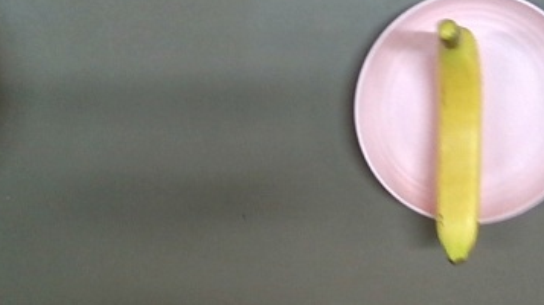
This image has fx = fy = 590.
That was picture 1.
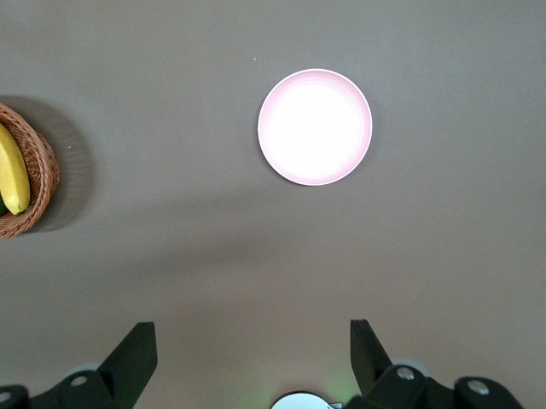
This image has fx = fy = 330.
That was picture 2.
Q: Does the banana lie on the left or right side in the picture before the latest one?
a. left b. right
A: b. right
